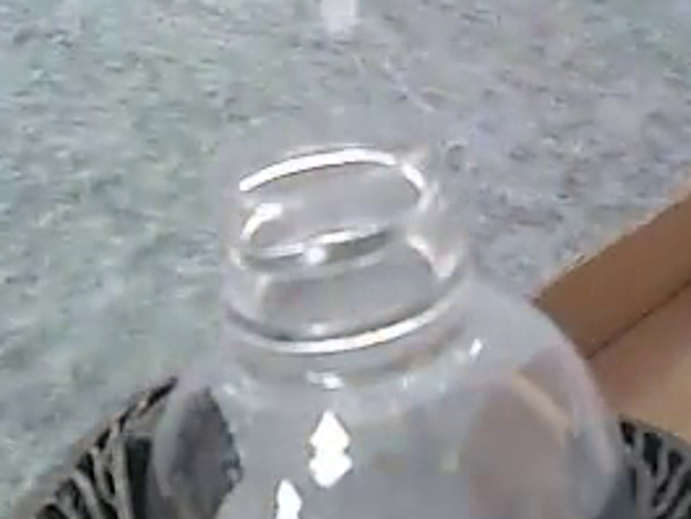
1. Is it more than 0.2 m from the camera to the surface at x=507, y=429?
nope
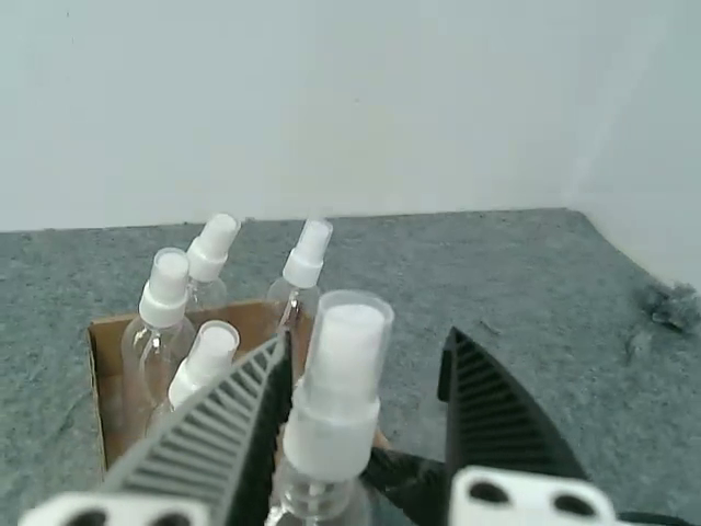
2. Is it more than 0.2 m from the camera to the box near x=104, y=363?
yep
